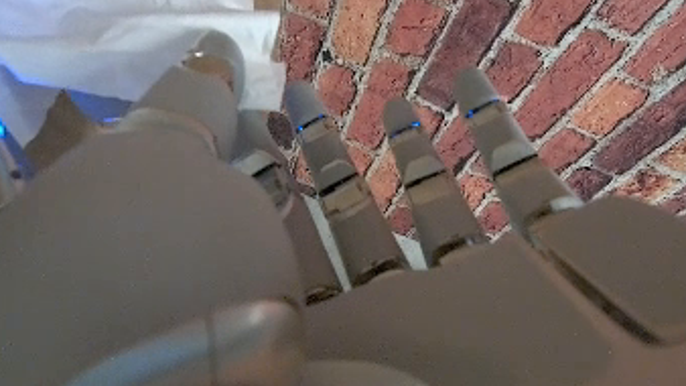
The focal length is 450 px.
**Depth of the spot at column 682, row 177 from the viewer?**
Looking through the camera, the spot at column 682, row 177 is about 64.9 cm away.

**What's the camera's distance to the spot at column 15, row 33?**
Looking through the camera, the spot at column 15, row 33 is about 12.0 cm away.

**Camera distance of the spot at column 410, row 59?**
Along the camera's viewing axis, the spot at column 410, row 59 is 60.7 cm out.

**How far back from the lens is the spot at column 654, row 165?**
The spot at column 654, row 165 sits 64.3 cm from the camera.

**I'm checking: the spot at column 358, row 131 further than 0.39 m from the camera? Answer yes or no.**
yes

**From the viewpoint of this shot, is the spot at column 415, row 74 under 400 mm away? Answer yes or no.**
no

